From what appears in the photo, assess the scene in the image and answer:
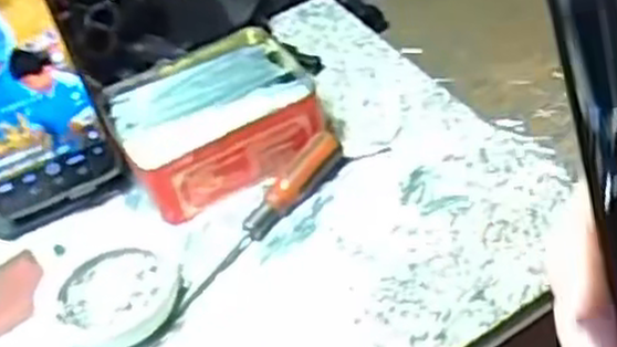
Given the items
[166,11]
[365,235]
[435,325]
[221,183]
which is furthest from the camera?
[166,11]

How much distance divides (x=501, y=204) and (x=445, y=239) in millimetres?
41

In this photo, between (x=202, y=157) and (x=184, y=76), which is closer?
(x=202, y=157)

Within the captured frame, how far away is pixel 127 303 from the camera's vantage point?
0.51m

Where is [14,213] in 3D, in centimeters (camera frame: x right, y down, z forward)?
(-18.0, 2.4, 58.1)

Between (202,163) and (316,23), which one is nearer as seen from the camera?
(202,163)

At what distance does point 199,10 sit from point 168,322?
25.6 centimetres

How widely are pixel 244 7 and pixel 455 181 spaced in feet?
0.85

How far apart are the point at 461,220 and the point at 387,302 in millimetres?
72

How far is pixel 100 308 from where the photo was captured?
0.52 metres

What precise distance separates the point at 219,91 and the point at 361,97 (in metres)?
0.10

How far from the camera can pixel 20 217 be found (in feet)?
1.91

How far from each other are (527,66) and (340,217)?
8.07 inches

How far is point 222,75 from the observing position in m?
0.62

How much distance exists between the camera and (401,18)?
0.71 m

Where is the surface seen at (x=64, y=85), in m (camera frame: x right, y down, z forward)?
(-0.149, -0.055, 0.567)

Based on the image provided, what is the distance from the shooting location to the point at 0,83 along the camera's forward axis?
559mm

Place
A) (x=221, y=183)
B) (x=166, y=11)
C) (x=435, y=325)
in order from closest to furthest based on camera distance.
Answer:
(x=435, y=325), (x=221, y=183), (x=166, y=11)

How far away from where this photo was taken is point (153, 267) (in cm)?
52.8

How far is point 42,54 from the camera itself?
56.1 centimetres

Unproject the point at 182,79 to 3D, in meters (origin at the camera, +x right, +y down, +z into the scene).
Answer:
(-0.084, -0.065, 0.615)

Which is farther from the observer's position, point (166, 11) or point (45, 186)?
point (166, 11)

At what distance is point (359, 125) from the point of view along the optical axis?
600 millimetres
